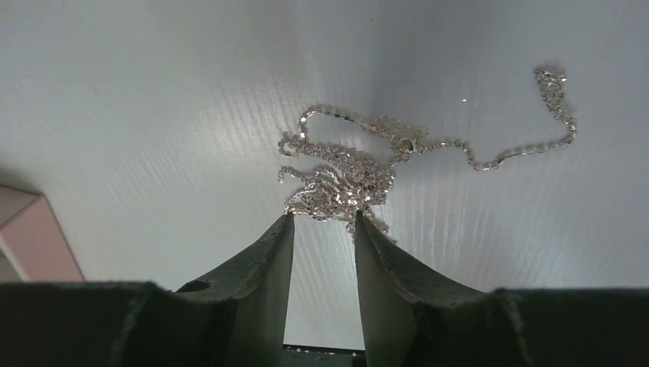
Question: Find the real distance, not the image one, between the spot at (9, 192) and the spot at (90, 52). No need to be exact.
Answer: Close to 13cm.

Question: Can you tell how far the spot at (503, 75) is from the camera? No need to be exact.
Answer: Maybe 12cm.

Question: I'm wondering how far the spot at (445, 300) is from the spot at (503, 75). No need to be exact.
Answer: Best guess: 9cm.

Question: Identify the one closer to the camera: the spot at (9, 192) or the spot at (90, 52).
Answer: Going with the spot at (90, 52).

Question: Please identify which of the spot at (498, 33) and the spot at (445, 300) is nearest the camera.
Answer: The spot at (445, 300) is nearer.

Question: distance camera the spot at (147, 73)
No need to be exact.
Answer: Roughly 14cm from the viewpoint.

